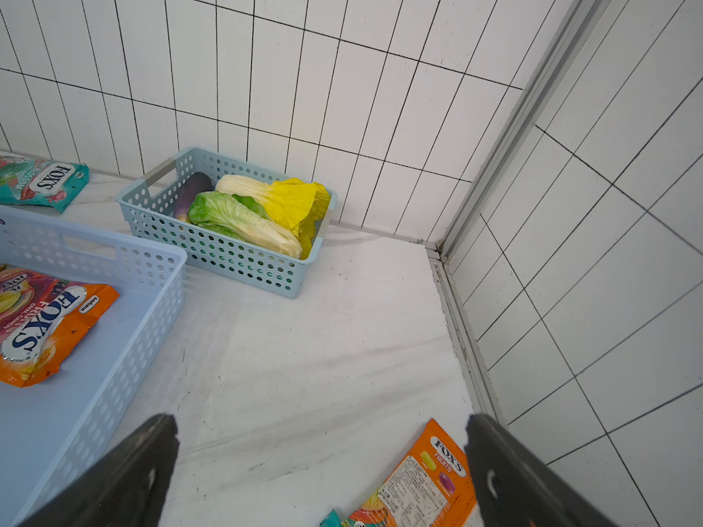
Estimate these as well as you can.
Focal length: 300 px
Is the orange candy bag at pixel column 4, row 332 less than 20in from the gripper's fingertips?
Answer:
yes
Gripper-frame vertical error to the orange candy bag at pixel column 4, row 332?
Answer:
4.4in down
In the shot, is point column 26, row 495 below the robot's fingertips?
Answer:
yes
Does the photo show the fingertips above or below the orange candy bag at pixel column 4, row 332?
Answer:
below
